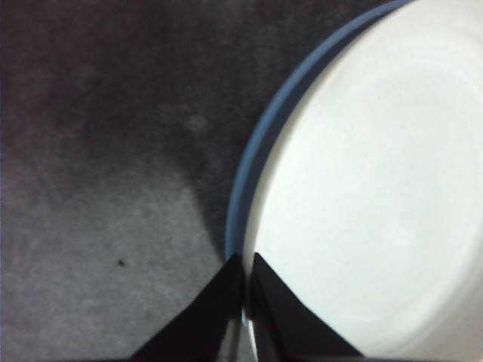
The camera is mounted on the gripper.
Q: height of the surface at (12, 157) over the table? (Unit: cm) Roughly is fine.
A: 0
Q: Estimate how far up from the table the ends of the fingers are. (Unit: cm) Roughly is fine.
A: 5
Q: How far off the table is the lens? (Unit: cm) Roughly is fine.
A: 14
